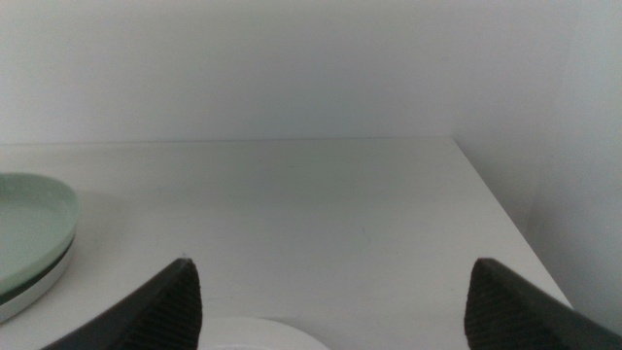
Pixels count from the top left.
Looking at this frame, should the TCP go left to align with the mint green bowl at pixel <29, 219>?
yes
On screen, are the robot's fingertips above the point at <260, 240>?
No.
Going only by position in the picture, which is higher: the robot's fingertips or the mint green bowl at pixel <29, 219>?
The mint green bowl at pixel <29, 219> is higher in the picture.
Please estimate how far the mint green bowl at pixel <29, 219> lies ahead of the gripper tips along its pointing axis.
The mint green bowl at pixel <29, 219> is 30.6 centimetres ahead.
